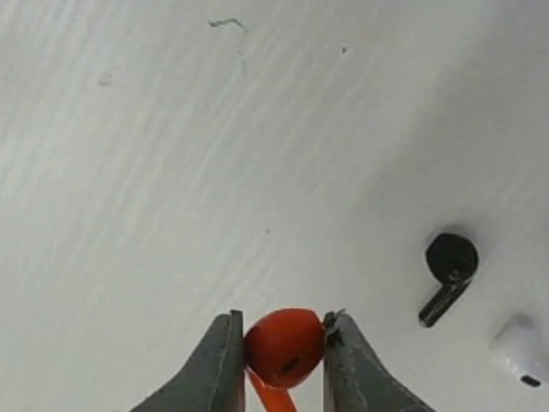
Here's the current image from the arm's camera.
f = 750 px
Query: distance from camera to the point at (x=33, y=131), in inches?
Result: Depth: 9 inches.
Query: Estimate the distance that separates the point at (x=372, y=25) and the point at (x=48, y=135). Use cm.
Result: Best guess: 10 centimetres.
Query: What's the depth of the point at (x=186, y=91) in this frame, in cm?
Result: Roughly 22 centimetres.
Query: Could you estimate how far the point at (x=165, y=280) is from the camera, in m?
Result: It's about 0.24 metres away.
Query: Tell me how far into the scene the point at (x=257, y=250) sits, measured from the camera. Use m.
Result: Roughly 0.23 metres.
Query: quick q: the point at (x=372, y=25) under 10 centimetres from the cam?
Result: no
